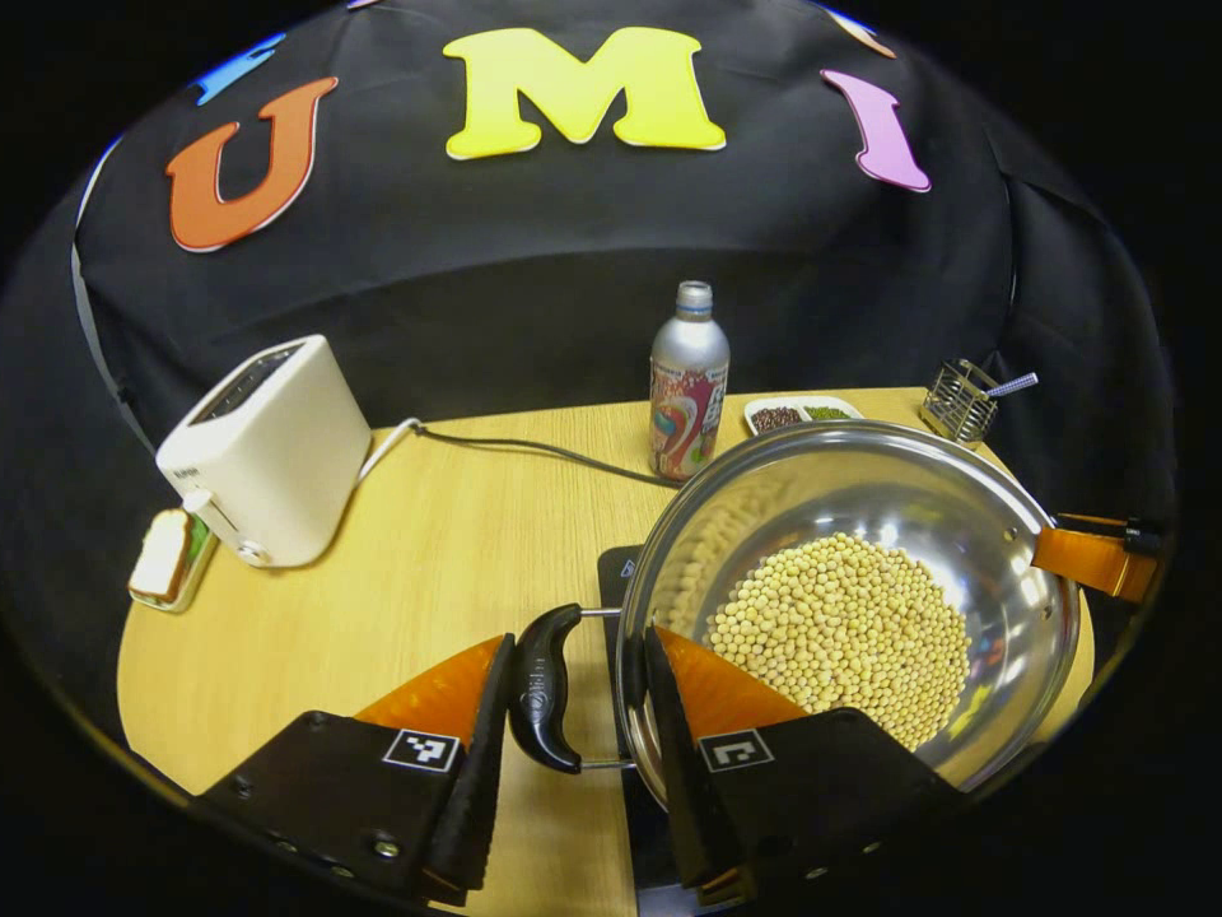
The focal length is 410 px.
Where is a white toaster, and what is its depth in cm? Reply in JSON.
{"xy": [264, 450], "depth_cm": 23.7}
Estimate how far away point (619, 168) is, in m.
0.38
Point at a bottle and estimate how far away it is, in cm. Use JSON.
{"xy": [693, 345], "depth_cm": 27.0}
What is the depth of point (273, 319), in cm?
40.1
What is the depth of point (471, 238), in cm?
41.3
